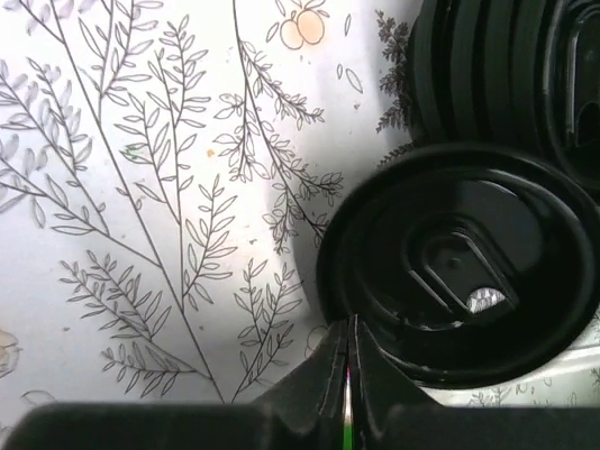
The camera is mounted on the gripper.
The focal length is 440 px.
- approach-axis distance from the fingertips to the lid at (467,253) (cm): 2.2
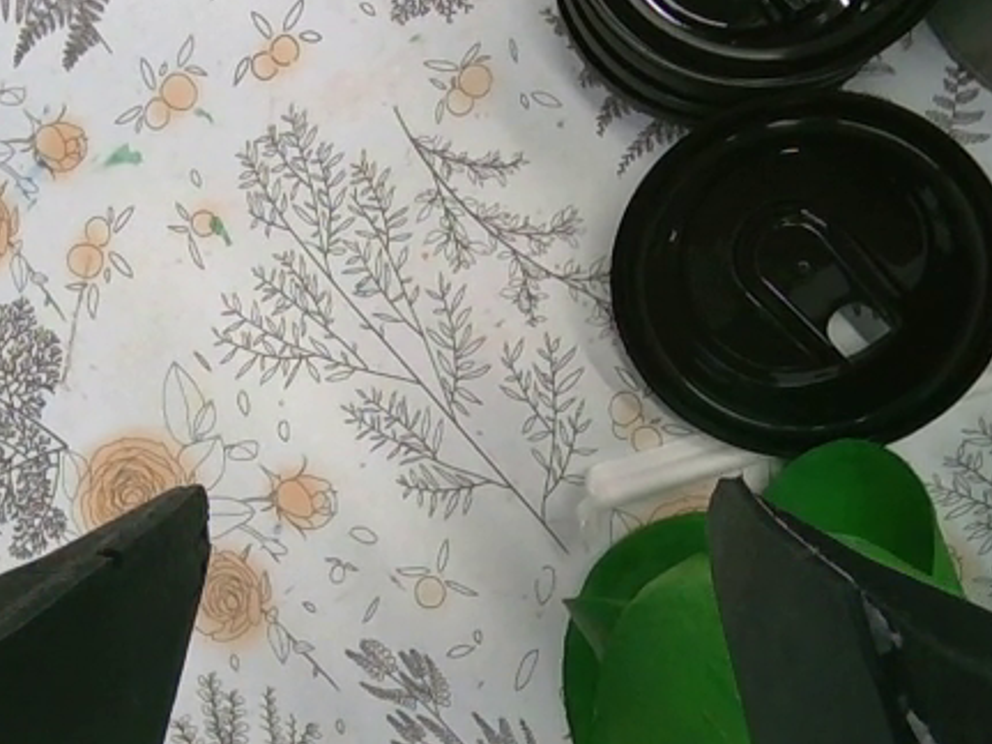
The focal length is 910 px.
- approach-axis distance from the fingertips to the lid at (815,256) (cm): 9.0
